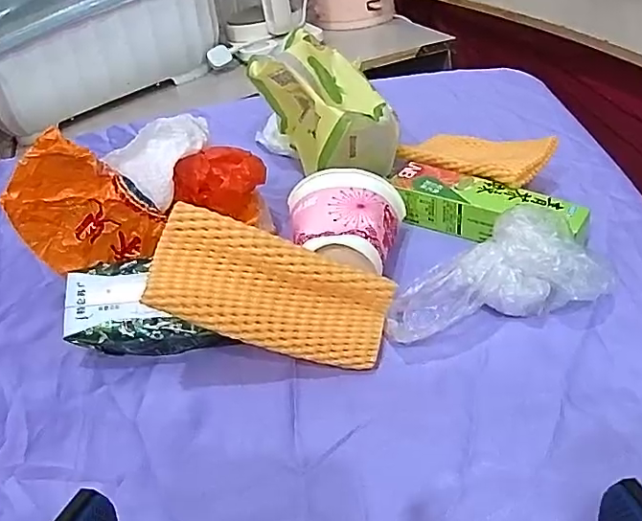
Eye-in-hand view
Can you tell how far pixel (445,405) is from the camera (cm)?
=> It's 30.3 cm away.
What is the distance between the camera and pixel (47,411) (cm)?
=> It's about 34.3 cm away.
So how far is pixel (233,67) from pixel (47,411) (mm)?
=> Straight line: 701 mm.
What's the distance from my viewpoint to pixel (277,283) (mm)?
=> 333 mm.
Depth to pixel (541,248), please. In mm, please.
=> Around 331 mm.
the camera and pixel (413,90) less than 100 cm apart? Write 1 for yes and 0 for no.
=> 1
